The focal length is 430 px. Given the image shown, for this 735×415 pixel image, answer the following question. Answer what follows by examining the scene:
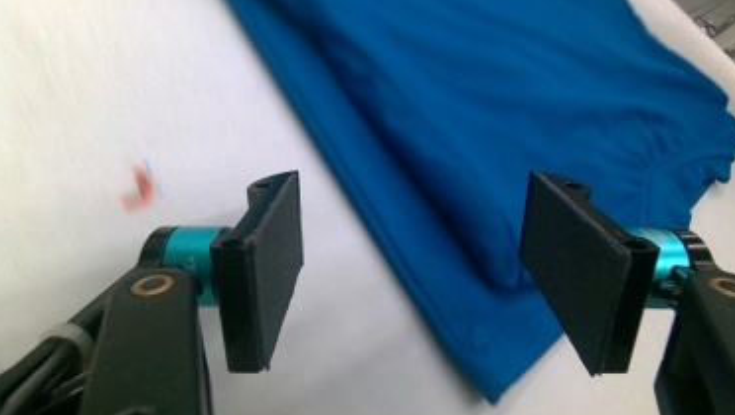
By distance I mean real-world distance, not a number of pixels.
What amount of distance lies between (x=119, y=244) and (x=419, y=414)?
0.293 feet

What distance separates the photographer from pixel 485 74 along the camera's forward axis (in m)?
0.210

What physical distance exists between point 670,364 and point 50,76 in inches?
6.34

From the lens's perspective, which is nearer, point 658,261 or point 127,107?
point 658,261

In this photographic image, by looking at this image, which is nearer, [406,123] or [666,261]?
[666,261]

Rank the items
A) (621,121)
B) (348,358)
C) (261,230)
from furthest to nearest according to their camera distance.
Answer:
1. (621,121)
2. (348,358)
3. (261,230)

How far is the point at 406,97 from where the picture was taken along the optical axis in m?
0.164

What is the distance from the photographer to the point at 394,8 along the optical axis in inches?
7.99

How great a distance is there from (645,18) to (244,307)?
0.456m

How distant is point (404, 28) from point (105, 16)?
0.395 ft

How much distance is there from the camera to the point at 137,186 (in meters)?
0.115

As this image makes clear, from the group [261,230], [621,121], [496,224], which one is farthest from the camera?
[621,121]

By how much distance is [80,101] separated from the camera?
12.0cm

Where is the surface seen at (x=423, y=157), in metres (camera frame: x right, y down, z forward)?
(0.021, -0.018, 0.156)

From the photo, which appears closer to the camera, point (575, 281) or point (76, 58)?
point (575, 281)

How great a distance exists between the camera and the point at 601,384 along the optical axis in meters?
0.148

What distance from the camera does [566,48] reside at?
0.875 ft

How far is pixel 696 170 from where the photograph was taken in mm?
256

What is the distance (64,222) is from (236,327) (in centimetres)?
6.2

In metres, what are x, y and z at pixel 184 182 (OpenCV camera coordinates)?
(-0.051, -0.007, 0.121)

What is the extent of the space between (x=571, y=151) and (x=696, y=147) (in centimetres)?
12.8

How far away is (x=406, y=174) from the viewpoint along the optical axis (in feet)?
0.520

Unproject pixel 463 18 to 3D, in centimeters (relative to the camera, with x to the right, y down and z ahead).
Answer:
(5.2, -10.2, 22.7)
